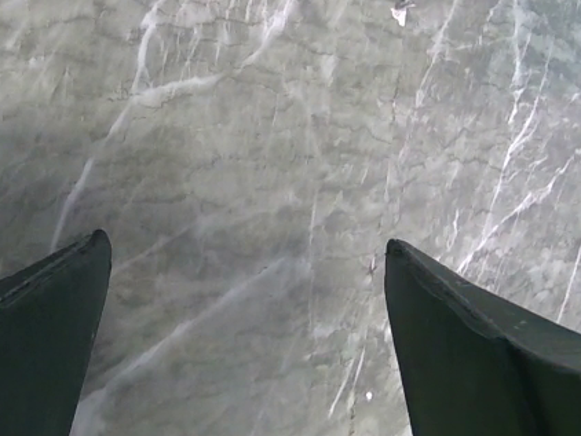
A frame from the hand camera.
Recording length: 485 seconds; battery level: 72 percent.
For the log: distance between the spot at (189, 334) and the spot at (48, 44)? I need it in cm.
9.6
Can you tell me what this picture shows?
It shows a grey, marble-like surface with pale streaks, seen between two dark gripper fingers.
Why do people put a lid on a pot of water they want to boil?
The lid traps heat, so the water boils sooner.
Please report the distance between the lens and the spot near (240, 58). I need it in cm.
17.3
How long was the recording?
485 seconds
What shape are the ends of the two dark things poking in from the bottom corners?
Tapered with rounded tips
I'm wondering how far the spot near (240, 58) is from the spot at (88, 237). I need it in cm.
7.5
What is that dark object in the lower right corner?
It is one of the gripper's fingers.
